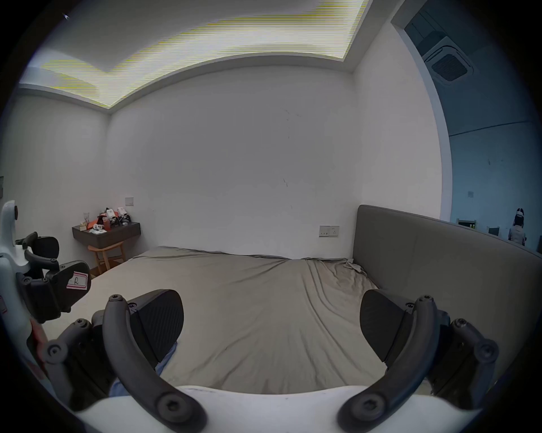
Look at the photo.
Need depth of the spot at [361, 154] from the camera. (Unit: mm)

About 1220 mm

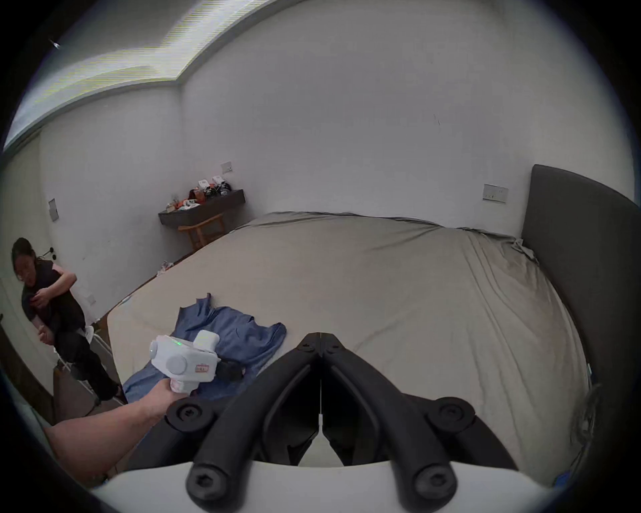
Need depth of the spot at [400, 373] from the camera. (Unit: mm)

About 353 mm

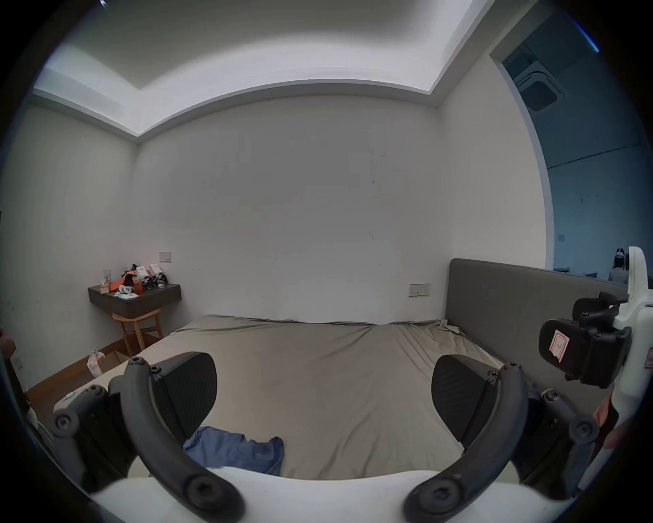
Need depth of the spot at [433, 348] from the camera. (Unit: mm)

About 949 mm

